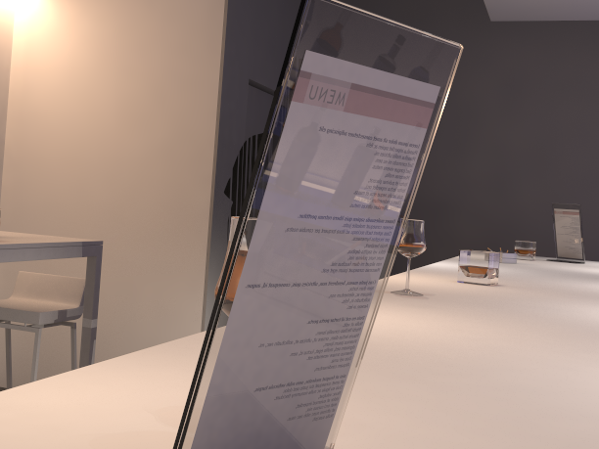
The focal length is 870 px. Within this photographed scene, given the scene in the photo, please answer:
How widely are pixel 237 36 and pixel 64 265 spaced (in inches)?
70.7

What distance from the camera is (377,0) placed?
6859 millimetres

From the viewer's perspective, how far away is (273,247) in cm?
54

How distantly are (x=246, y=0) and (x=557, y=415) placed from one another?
15.4 ft

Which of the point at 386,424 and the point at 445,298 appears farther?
the point at 445,298

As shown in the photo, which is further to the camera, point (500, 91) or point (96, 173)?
point (500, 91)

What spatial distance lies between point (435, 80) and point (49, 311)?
355 cm

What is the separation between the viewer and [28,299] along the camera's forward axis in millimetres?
4225

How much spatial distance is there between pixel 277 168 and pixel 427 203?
631cm

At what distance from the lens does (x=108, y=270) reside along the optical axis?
209 inches

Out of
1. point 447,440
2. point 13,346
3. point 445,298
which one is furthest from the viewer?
point 13,346

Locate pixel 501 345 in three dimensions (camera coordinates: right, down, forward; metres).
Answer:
(0.34, 0.20, 1.50)

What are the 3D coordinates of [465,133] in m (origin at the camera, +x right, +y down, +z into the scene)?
(1.25, -0.69, 6.67)

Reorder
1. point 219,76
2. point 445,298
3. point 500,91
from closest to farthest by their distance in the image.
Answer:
point 445,298
point 219,76
point 500,91

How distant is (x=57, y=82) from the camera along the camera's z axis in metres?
5.40

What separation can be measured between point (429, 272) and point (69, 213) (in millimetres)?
2867

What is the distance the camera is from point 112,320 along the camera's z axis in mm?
5289

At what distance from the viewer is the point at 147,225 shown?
522 centimetres

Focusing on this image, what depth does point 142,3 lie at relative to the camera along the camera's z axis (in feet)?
17.2

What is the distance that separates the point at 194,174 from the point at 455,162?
7.83 feet

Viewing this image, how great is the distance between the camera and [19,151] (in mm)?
5484

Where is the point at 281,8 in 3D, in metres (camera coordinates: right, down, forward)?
(-0.13, -1.51, 6.03)

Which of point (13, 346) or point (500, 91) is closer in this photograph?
point (13, 346)
